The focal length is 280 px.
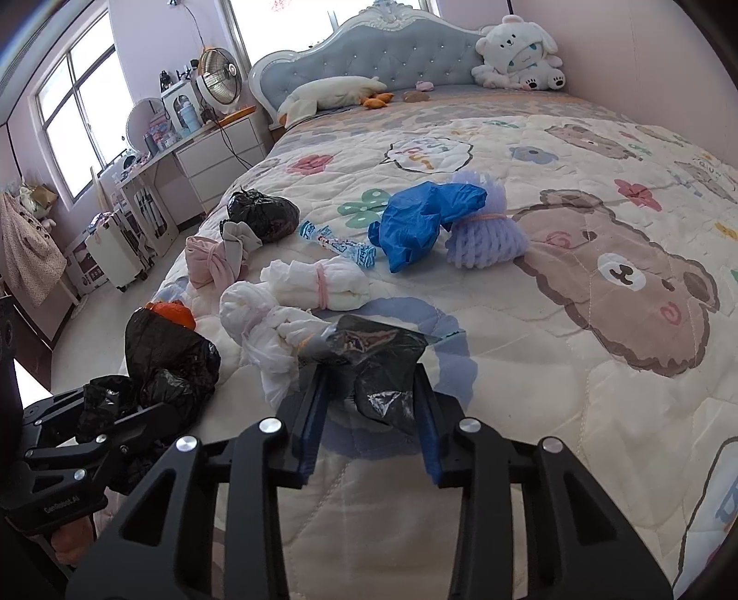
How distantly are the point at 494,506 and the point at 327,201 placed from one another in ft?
1.117

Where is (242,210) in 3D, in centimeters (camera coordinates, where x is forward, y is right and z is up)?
(24.8, -12.5, 8.7)

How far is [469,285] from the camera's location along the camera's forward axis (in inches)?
7.36

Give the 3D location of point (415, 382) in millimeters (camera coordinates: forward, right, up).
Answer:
(109, 18, -33)

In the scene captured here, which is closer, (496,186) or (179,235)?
(496,186)

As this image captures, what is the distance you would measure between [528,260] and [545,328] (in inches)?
2.62

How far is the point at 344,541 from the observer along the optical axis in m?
0.090

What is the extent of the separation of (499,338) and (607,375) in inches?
2.87

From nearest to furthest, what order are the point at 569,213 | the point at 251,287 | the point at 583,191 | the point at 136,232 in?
the point at 251,287, the point at 569,213, the point at 583,191, the point at 136,232

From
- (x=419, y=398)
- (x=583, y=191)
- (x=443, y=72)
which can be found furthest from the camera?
(x=443, y=72)

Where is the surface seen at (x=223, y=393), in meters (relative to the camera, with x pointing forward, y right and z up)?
(0.155, -0.093, -0.059)

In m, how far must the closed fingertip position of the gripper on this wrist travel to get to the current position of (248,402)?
0.079

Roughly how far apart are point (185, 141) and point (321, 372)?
2.032 meters

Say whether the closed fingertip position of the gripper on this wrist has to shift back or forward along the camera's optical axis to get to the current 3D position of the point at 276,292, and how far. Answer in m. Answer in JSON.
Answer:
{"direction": "forward", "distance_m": 0.033}

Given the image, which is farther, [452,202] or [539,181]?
[539,181]

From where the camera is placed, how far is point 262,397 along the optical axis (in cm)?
15.0

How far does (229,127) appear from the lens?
1.352m

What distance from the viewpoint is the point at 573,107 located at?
850 millimetres

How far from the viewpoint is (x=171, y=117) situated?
1353 mm

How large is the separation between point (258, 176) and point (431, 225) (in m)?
0.422

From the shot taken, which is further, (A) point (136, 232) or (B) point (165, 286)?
(A) point (136, 232)

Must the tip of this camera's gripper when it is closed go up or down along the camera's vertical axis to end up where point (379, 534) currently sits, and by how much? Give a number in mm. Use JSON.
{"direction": "down", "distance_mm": 64}

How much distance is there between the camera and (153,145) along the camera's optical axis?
133.6 cm

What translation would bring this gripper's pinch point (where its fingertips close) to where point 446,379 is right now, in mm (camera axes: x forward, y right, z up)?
(11, 38, -5)

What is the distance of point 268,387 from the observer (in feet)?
0.466

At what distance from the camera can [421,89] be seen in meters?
1.390

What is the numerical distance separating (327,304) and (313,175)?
31.1 centimetres
